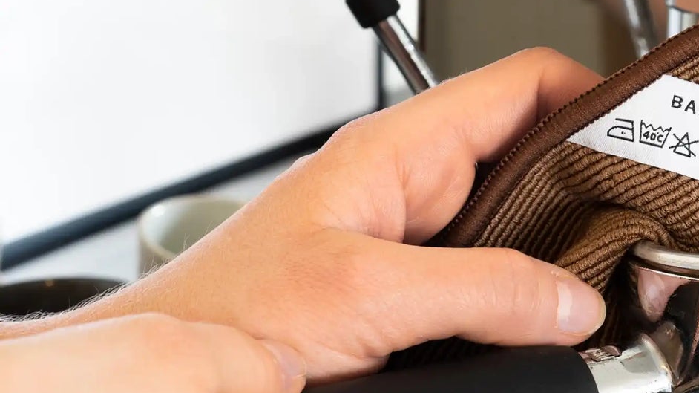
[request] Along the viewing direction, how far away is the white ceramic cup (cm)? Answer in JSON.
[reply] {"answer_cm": 95.9}
